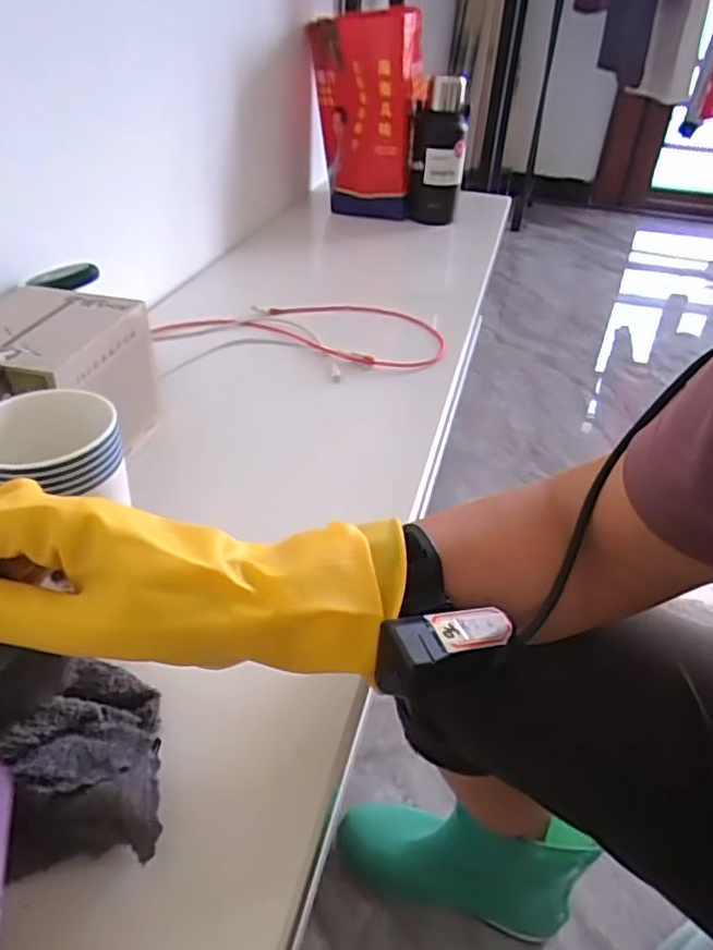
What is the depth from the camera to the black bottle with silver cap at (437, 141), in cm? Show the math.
Edge pixels: (444, 75), (432, 225)
True span across the line of sight ≈ 29.1 cm
Span in pixels = √((444 - 432)² + (225 - 75)²) = 150 px
Focal length ≈ 640 px
Depth = focal length · true span / span in pixels = 640 · 29.1 / 150 = 124.2 cm
